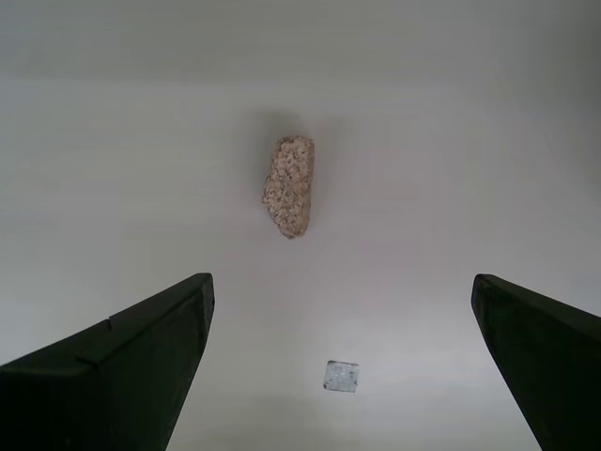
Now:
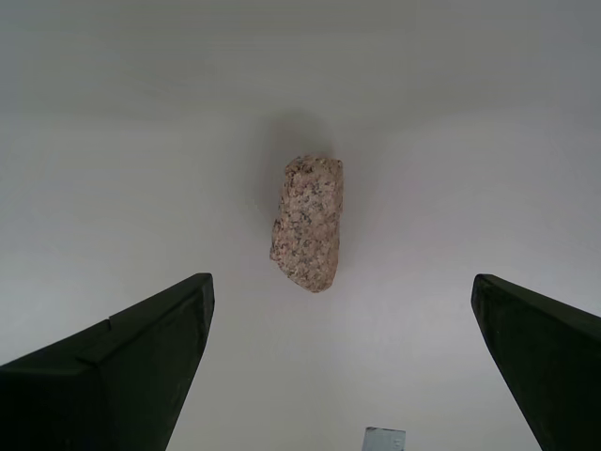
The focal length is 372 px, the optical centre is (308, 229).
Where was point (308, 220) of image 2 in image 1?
[289, 176]
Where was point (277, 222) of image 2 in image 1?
[268, 176]
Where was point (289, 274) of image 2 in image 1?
[274, 216]
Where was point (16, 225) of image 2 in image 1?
[62, 186]
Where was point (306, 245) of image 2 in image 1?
[287, 195]
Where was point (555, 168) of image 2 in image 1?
[459, 157]
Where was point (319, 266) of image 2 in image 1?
[296, 215]
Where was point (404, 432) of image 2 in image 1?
[358, 365]
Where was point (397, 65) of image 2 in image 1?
[353, 83]
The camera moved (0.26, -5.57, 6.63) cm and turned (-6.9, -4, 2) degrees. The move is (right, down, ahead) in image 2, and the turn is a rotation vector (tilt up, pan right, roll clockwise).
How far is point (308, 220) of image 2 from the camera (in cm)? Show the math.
Match in image 1: (289, 176)
Lens distortion: small
Without the rotation = (289, 176) rotated by (6.9, 4, -2) degrees = (312, 130)
Parallax in y = 130 − 220 = -90 px
Pixels from centre = 130 − 229 = -99 px
Depth = (focal length × move down − pixels from centre × move ahead) ÷ parallax = (372 × (-5.57) − (-99) × 6.63) ÷ (-90) = (-2072.04 − (-656.37)) ÷ (-90) = -1415.67 ÷ (-90) = 15.7 cm
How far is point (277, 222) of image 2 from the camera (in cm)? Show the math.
Match in image 1: (268, 176)
Lens distortion: small
Without the rotation = (268, 176) rotated by (6.9, 4, -2) degrees = (291, 131)
Parallax in y = 131 − 222 = -91 px
Pixels from centre = 131 − 229 = -98 px
Depth = (focal length × move down − pixels from centre × move ahead) ÷ parallax = (372 × (-5.57) − (-98) × 6.63) ÷ (-91) = (-2072.04 − (-649.74)) ÷ (-91) = -1422.3 ÷ (-91) = 15.6 cm
